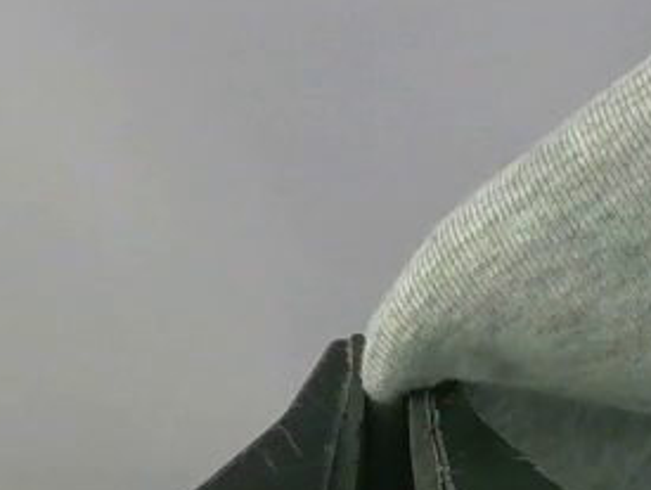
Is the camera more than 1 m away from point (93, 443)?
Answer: no
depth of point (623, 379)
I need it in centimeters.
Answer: 13.2 cm from the camera.
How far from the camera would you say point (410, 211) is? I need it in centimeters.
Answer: 49.7 cm.
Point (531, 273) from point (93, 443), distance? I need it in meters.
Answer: About 0.500 m.
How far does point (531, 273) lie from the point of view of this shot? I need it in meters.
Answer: About 0.119 m.
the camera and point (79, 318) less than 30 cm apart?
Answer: no
